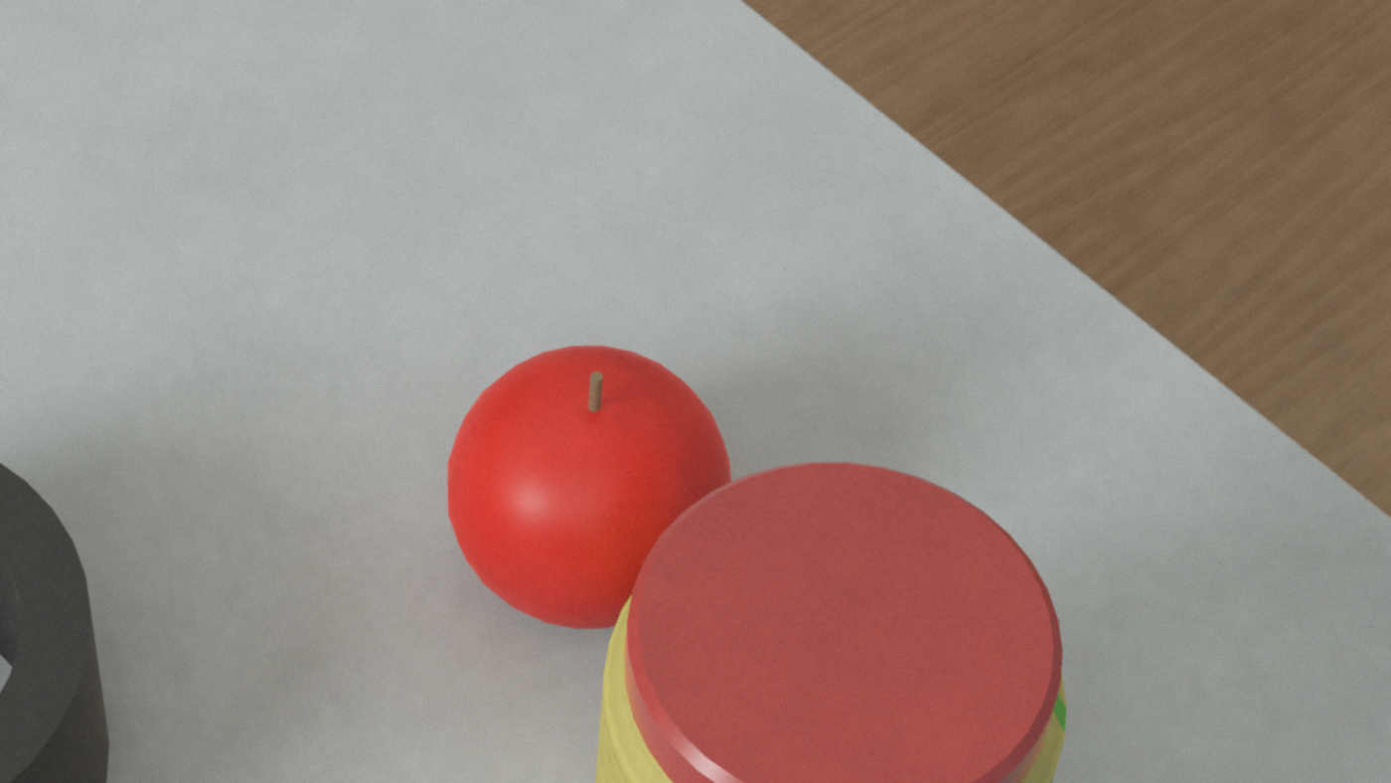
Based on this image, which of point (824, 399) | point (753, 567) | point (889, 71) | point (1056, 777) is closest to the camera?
point (753, 567)

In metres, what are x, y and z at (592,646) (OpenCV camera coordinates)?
(-0.022, 0.054, 0.707)

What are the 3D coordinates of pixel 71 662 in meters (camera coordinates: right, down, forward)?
(-0.121, 0.052, 0.640)

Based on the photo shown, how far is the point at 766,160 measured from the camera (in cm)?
79.6

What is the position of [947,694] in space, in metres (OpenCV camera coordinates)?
(0.045, 0.054, 0.591)

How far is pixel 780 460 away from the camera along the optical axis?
29.17 inches

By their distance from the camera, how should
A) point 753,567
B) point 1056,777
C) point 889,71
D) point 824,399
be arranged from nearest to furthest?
point 753,567, point 1056,777, point 824,399, point 889,71

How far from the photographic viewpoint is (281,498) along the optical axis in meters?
0.726

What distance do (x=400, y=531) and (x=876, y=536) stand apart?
0.148 meters

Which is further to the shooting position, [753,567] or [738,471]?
[738,471]

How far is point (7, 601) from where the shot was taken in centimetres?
67.0

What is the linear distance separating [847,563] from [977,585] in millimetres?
24

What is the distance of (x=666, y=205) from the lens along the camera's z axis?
2.576 ft

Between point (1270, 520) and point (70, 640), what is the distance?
0.269 m

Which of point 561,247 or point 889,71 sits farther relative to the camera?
point 889,71

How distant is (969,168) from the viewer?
74.06 inches

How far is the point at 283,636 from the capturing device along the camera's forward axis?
2.309ft

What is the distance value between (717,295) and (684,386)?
79mm

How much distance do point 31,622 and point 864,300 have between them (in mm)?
221

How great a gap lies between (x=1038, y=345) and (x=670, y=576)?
0.189 m

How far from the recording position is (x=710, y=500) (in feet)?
2.014

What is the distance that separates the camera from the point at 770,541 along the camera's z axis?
0.609 meters

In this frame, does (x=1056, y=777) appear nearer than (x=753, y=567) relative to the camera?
No
